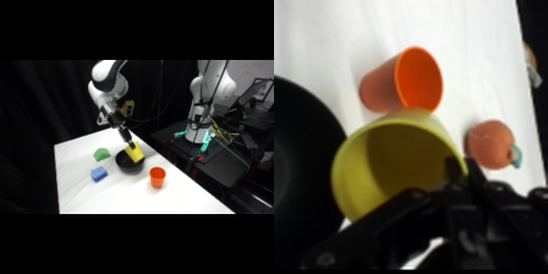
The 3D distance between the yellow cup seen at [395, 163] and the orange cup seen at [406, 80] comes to 7.2 inches.
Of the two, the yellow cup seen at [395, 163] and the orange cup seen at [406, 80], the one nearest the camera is the yellow cup.
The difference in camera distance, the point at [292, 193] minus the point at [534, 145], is -17.5 inches.
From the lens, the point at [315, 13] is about 12.2 inches away.
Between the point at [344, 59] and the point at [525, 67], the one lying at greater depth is the point at [525, 67].
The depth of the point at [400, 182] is 7.9 inches.
